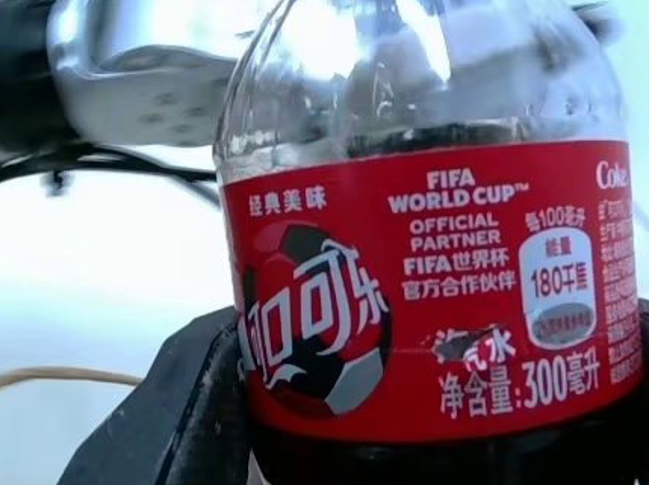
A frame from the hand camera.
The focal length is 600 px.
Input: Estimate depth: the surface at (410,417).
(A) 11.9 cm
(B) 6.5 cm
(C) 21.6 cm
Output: B
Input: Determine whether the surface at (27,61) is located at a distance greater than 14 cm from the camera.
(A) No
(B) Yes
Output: B
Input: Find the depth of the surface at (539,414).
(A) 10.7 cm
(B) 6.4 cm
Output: B
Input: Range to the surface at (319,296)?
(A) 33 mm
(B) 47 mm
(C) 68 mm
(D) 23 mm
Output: C
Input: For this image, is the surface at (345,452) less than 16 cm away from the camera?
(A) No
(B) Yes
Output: B
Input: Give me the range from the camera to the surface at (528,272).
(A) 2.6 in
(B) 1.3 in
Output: A
